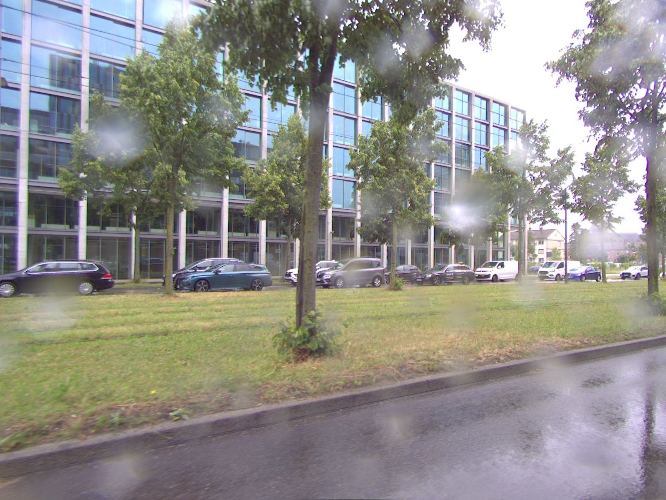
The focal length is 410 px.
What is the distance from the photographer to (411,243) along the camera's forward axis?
5317 cm

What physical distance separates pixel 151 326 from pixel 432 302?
8349 millimetres

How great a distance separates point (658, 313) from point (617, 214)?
25.5 metres

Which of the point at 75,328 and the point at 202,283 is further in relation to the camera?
the point at 202,283

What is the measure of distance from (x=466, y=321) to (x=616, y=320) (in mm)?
3136

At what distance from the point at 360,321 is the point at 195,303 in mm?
6238

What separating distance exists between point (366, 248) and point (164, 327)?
43898mm

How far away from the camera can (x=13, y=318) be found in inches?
371

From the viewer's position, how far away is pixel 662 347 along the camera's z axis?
711cm

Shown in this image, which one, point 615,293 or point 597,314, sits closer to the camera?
point 597,314

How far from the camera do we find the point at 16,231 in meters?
31.8

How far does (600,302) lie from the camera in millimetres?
13544

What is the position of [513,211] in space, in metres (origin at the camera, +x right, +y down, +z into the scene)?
(11.66, -2.35, 25.87)

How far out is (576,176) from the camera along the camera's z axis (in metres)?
30.7

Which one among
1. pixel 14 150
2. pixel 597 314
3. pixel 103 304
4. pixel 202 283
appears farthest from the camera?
pixel 14 150

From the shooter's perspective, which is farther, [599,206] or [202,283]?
[599,206]

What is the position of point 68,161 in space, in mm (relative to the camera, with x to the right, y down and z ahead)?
(-15214, -4906, 24439)

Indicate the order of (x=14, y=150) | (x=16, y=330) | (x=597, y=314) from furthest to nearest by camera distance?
(x=14, y=150) > (x=597, y=314) > (x=16, y=330)

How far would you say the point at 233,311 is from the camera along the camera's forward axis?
34.2 ft

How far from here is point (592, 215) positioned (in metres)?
30.1

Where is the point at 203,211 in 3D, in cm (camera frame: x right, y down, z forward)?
(-1542, -448, 4998)

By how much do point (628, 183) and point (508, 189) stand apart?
12.4m

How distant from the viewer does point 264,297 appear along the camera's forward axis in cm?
1465
